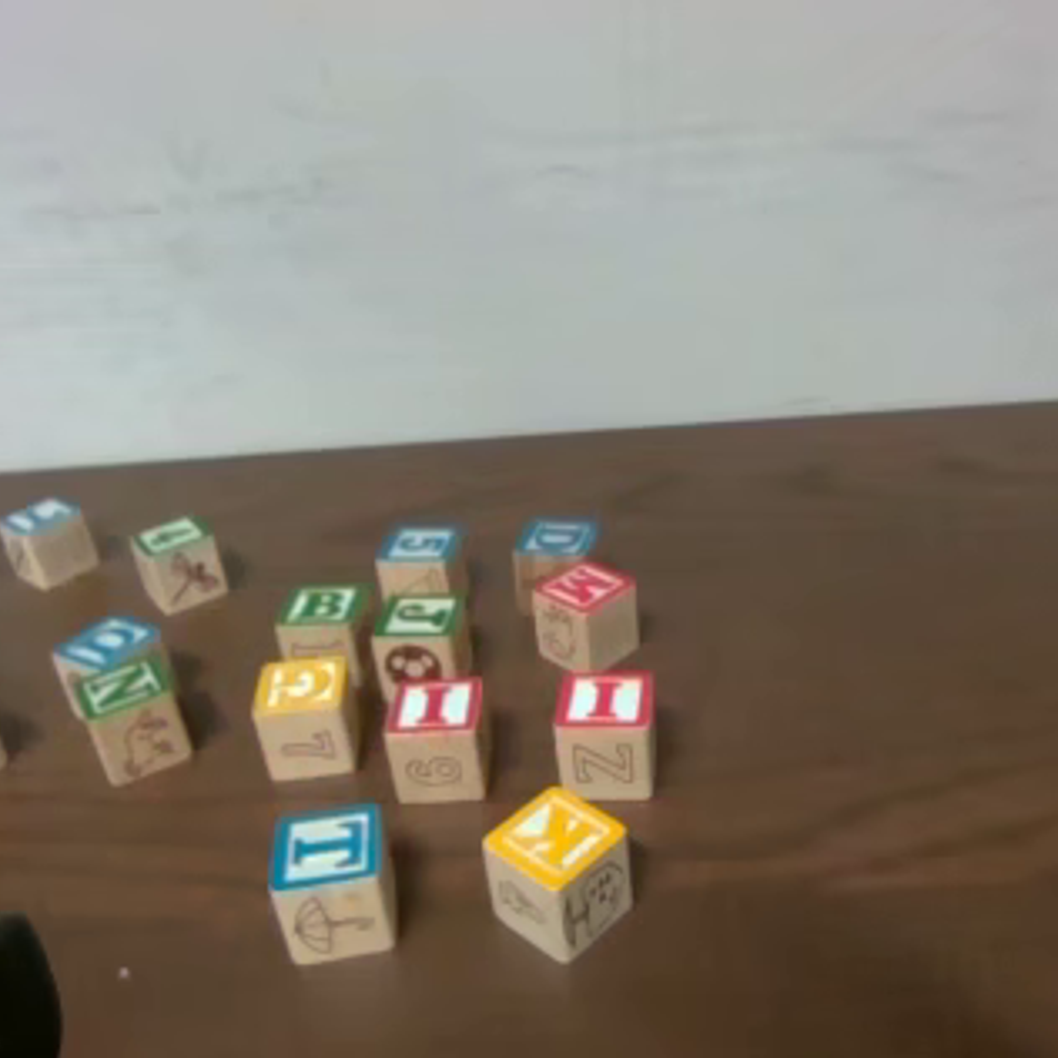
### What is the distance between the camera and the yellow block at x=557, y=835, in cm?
~30.5 centimetres

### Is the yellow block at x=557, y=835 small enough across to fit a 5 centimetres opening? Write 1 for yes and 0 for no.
1

